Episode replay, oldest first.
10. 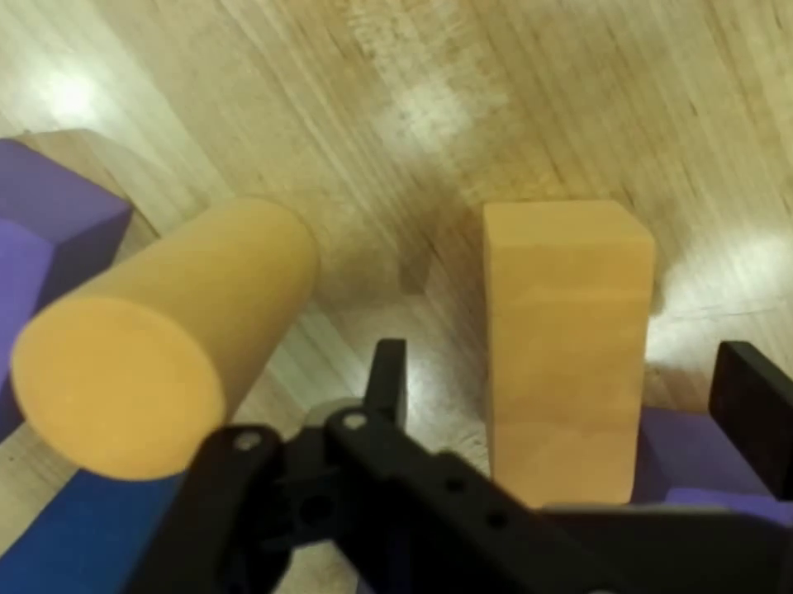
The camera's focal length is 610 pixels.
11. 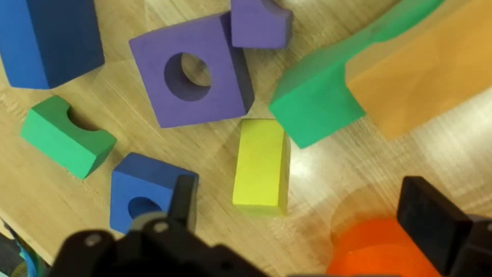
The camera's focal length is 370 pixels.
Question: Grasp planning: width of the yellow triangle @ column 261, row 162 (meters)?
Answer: To grasp the yellow triangle @ column 261, row 162, the gripper must open about 0.046 m.

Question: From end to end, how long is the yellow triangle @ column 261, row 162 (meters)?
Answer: In real life, the yellow triangle @ column 261, row 162 is about 0.083 m long.

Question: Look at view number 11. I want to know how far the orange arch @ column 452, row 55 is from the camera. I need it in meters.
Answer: Looking through the camera, the orange arch @ column 452, row 55 is about 0.157 m away.

